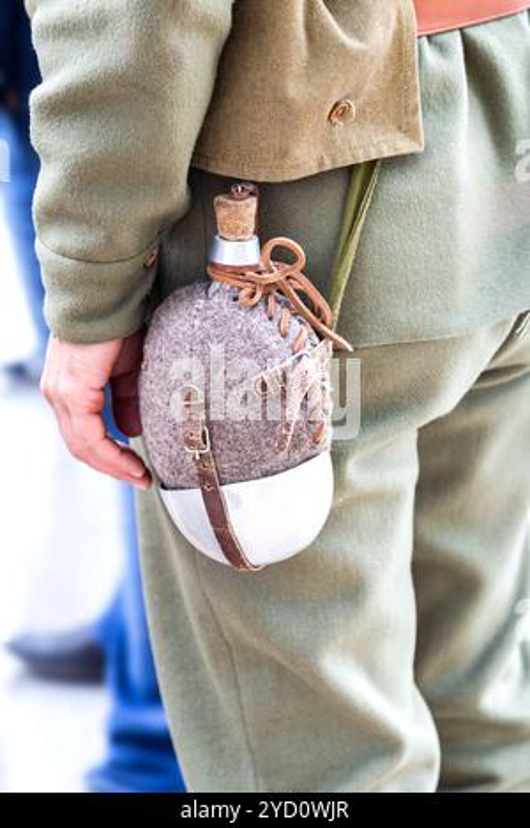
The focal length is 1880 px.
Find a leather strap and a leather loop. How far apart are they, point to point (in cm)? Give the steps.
Leather strap: at (209, 477), depth ~ 107.4 cm
Leather loop: at (283, 286), depth ~ 106.6 cm
Gap in the image plane ~ 11.6 cm
Depth gap = 107.4 - 106.6 = 0.8 cm
Total distance = sqrt(gap in the image plane**2 + depth gap**2) = sqrt(11.6**2 + 0.8**2) = 11.6 cm
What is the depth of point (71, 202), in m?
1.033
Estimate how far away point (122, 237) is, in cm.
103.8
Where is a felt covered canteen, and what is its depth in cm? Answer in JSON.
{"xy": [242, 396], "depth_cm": 105.6}
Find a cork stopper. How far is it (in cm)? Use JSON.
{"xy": [237, 212], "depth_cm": 104.5}
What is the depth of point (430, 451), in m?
1.281
